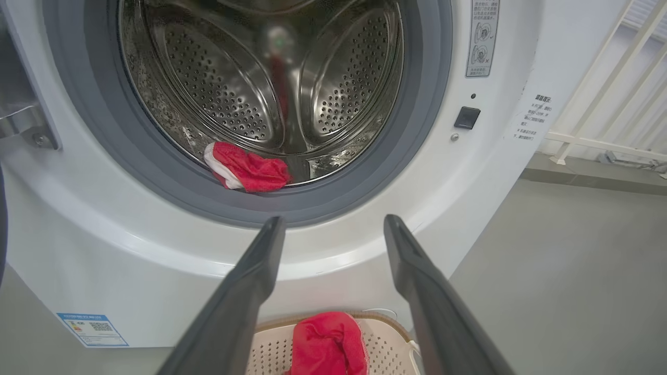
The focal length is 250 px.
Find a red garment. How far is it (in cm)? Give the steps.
Position in the image: (330, 353)
Edges: (293, 343), (363, 343)
Size in the image = 363 - 293 = 70 px
Actual size ≈ 9.9 cm
Depth = focal length * actual size / size in the image = 250 * 9.9 / 70 = 35.4 cm
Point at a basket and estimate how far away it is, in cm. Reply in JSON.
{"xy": [392, 348], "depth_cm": 40.3}
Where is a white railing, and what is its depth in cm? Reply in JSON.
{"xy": [612, 120], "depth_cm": 114.6}
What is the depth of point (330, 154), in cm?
34.4
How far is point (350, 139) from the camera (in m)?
0.329
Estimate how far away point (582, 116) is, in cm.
113.2
